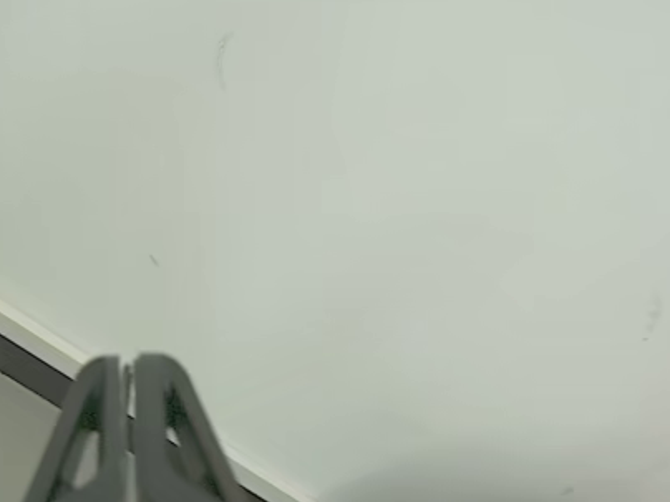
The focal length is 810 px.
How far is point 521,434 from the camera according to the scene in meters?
0.83

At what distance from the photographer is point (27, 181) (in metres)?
0.63

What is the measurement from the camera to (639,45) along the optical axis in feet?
2.09

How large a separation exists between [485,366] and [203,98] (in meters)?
0.36

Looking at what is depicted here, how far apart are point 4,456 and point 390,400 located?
0.36 m

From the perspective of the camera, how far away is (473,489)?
86.4 cm

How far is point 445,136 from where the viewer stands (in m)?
0.66

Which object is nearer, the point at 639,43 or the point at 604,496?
the point at 639,43

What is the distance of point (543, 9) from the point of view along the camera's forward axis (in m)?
0.62

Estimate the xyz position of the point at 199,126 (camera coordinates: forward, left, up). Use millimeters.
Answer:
(626, 103, 96)

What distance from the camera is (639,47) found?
63.8cm

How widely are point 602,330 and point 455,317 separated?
124mm

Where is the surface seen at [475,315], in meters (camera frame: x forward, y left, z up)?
(0.747, -0.114, -0.057)

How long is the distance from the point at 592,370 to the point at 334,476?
0.26 m

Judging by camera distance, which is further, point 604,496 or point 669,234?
point 604,496

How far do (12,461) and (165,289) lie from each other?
0.673 ft

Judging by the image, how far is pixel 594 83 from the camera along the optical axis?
0.65 metres

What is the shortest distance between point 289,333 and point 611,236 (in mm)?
264

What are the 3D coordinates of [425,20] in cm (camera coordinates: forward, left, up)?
(60.9, -5.8, 15.9)

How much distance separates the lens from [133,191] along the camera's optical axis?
2.125ft

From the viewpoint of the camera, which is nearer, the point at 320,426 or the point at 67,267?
the point at 67,267
